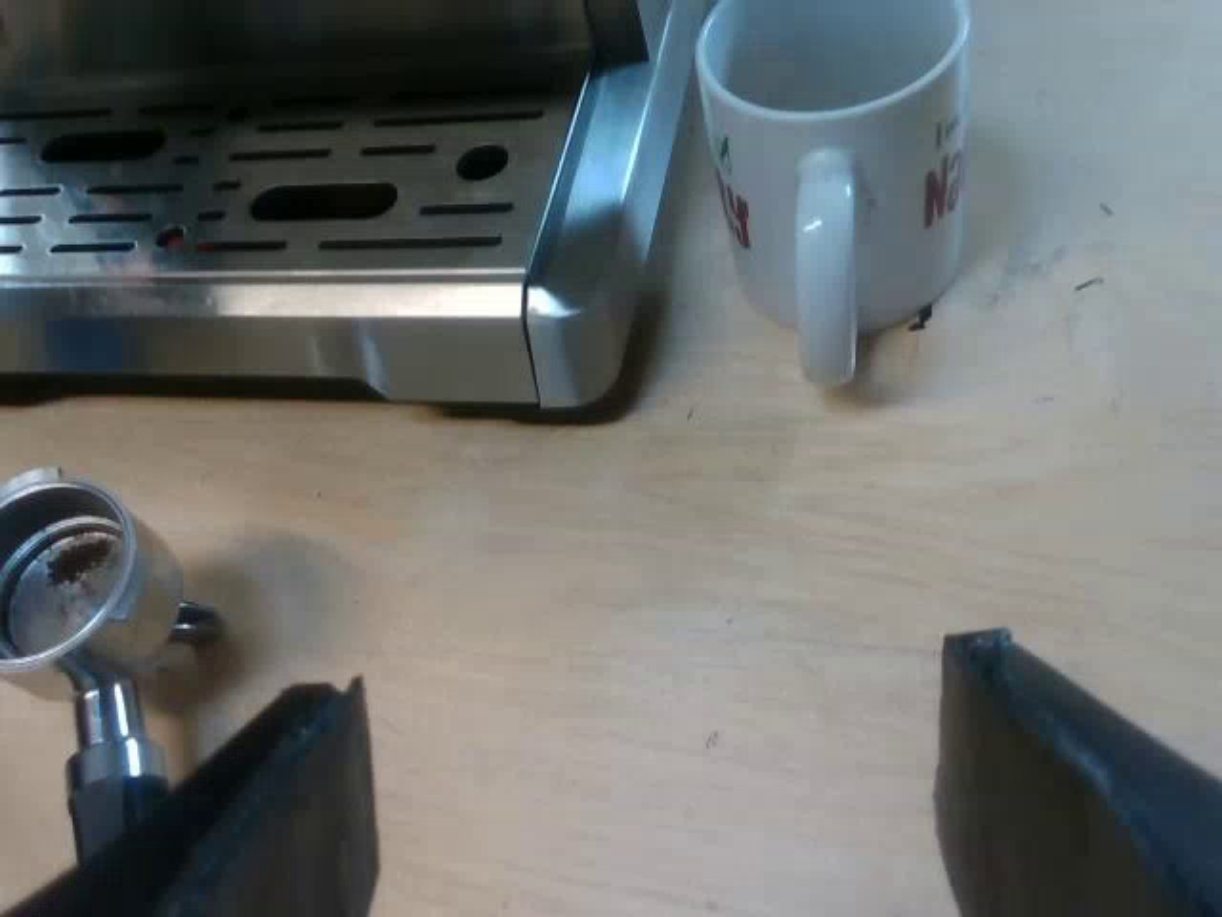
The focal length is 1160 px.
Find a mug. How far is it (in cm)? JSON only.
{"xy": [831, 134], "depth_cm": 33.4}
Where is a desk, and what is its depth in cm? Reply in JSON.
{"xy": [764, 535], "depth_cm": 36.6}
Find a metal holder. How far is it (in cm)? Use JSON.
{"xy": [67, 574], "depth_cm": 35.1}
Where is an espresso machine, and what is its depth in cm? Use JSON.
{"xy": [287, 325], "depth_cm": 39.5}
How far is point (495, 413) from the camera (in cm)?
41.7
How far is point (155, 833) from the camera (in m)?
0.083
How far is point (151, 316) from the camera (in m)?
0.407
